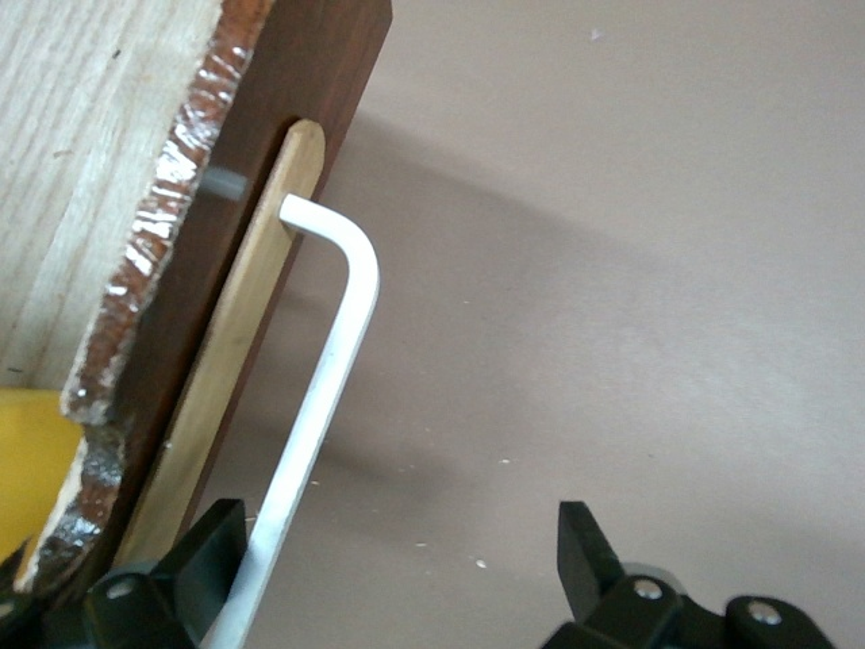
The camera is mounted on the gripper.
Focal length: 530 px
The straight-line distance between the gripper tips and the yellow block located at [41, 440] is 0.11 m.
